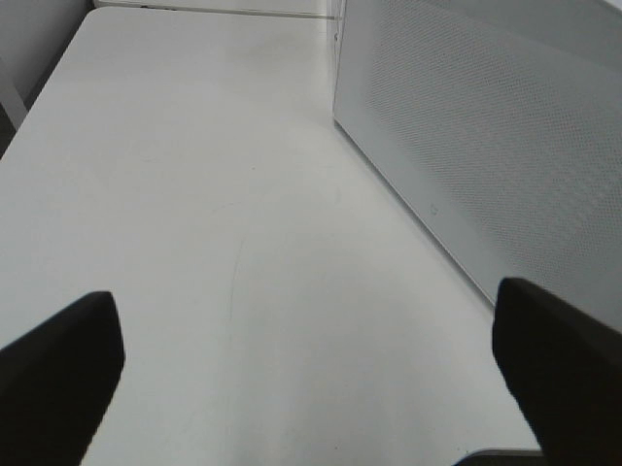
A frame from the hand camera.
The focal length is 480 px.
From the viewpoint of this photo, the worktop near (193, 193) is 471 mm away.
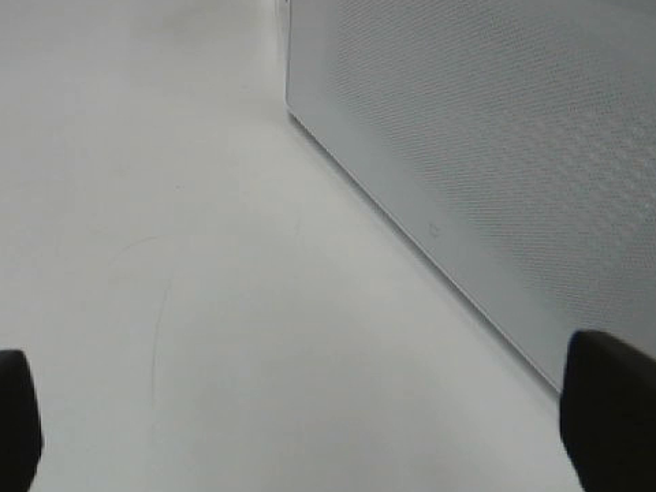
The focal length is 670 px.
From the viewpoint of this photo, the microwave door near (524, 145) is 339 mm away.
